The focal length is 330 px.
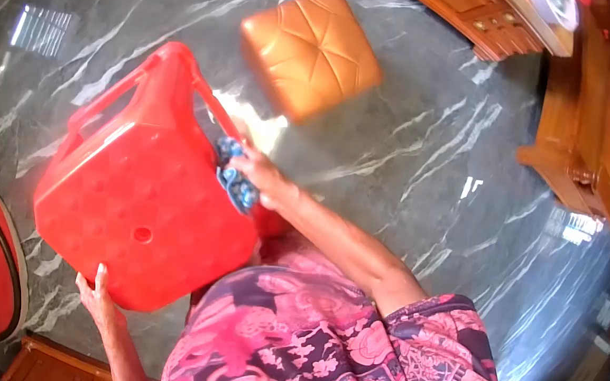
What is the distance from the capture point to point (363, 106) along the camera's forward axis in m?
1.277

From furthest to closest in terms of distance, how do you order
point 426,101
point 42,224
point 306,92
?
point 426,101, point 306,92, point 42,224

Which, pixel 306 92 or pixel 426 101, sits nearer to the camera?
pixel 306 92

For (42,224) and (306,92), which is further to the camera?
(306,92)

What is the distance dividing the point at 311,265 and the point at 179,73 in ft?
1.586

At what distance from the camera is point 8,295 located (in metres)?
1.008

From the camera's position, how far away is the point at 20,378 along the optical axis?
0.834m

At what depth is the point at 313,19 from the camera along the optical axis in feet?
2.730

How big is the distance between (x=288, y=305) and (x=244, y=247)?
7.20 inches

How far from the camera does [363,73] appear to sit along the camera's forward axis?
907mm

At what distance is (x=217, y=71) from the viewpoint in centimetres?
111.6

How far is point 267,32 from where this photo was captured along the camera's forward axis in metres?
0.814

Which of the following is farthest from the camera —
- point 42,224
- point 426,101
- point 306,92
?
point 426,101

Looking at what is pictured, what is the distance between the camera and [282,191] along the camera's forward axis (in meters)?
0.455

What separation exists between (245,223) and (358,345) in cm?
28.0

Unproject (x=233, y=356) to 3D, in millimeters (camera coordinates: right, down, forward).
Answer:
(-62, 160, 278)

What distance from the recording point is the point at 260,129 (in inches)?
149.88

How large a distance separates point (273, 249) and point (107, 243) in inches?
12.69

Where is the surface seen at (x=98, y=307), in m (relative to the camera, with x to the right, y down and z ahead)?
(-0.304, 0.183, 0.397)

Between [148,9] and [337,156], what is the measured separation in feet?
3.081

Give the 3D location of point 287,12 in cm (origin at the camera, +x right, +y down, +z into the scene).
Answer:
(-2.7, -49.8, 82.3)

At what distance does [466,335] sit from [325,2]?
0.898 meters
